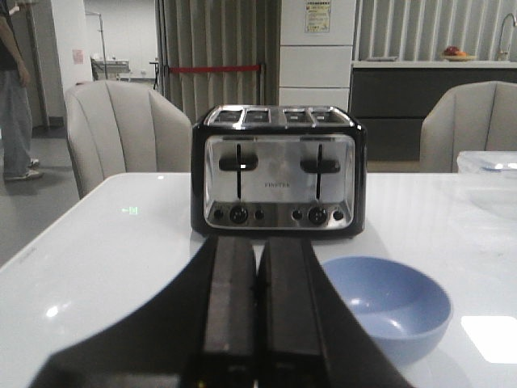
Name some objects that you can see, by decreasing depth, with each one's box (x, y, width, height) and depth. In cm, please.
- beige chair: [420, 81, 97, 91], 163.7 cm
- beige chair: [65, 81, 126, 116], 158.4 cm
- clear plastic container: [457, 151, 60, 28], 73.8 cm
- silver black toaster: [191, 105, 175, 133], 56.9 cm
- blue bowl: [322, 256, 130, 109], 41.7 cm

